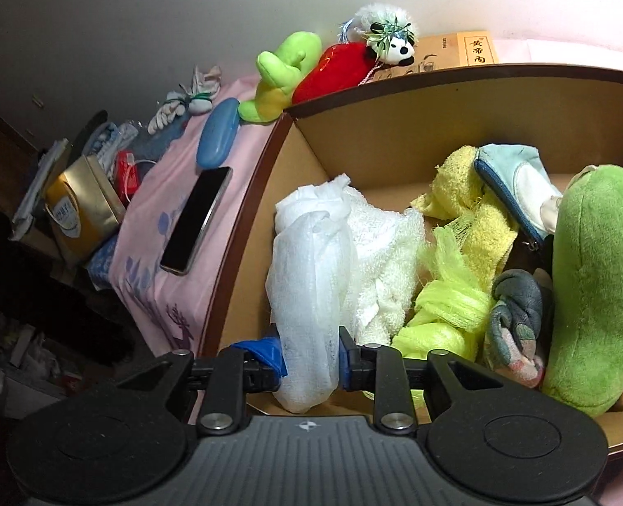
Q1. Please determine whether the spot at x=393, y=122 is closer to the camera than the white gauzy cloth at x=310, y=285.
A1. No.

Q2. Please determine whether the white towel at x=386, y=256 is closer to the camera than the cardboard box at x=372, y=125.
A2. Yes.

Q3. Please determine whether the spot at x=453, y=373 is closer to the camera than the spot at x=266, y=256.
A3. Yes.

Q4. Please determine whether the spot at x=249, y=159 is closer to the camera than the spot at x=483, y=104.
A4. No.

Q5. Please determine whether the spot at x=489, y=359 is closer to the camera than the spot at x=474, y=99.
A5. Yes.

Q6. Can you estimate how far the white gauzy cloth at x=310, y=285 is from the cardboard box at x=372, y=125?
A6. The distance is about 6 inches.

